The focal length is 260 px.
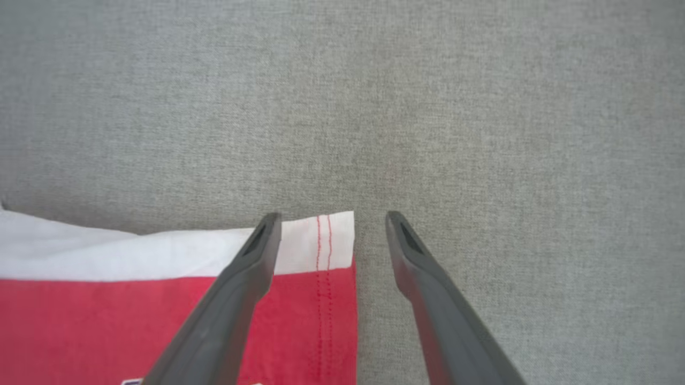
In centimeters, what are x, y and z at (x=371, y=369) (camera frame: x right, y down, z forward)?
(1.5, 8.8, 12.8)

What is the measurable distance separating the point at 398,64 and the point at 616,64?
0.360 ft

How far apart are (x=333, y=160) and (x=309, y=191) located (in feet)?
0.064

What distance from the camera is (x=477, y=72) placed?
127 mm

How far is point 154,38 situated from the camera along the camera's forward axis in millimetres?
144

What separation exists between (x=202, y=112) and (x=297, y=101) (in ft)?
0.169

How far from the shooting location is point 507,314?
0.122 m

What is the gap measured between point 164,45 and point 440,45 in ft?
0.493

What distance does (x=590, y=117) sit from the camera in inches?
4.81

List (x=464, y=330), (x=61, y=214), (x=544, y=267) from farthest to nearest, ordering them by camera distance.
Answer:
(x=61, y=214)
(x=544, y=267)
(x=464, y=330)

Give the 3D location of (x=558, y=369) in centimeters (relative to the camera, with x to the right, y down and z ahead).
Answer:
(10.6, 8.7, 12.0)

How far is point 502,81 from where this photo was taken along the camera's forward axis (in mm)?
126

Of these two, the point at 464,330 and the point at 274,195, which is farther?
the point at 274,195

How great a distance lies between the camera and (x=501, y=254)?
12.2cm

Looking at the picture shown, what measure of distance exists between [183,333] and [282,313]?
2.62 inches

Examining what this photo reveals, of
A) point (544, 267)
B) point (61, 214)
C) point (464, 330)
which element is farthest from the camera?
point (61, 214)

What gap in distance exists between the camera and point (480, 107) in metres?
0.126

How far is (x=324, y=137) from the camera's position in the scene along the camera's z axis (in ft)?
0.430

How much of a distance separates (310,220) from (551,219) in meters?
0.114

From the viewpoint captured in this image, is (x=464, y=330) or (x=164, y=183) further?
(x=164, y=183)

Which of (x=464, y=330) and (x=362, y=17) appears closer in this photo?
(x=464, y=330)

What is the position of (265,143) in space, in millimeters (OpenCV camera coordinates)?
(-38, -24, 133)

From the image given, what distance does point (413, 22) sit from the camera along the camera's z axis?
0.432 feet
